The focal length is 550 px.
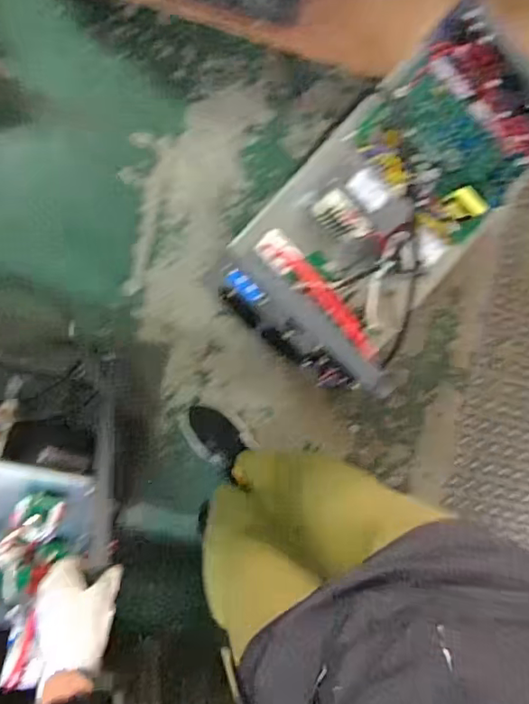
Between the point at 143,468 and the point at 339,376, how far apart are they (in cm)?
61.1

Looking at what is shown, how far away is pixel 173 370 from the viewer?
121.7 cm

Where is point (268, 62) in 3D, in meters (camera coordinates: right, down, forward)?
(0.008, -0.625, 1.193)

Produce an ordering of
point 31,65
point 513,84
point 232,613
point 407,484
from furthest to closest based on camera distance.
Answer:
point 407,484
point 31,65
point 513,84
point 232,613

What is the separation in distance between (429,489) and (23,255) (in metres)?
1.046

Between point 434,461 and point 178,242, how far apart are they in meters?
0.770

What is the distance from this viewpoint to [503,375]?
53.61 inches

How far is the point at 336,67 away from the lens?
3.943ft

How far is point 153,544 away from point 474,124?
101.5 centimetres

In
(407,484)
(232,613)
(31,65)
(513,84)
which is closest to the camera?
(232,613)

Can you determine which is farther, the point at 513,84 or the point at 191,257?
the point at 191,257

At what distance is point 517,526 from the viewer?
54.36 inches

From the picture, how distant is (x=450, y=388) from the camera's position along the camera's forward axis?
1.299 meters

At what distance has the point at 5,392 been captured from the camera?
3.149 feet

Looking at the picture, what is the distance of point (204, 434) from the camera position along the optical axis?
1.191 m

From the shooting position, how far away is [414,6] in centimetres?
118.7

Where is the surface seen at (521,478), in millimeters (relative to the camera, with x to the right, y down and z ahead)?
(635, 313, 1385)

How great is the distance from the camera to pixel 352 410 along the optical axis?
1.273 meters

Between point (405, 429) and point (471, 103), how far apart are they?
0.714m

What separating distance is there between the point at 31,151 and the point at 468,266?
102.7cm

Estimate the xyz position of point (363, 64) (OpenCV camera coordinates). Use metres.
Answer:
(0.214, -0.625, 1.207)

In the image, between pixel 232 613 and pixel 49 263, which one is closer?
pixel 232 613

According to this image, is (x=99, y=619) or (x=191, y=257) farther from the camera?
(x=191, y=257)
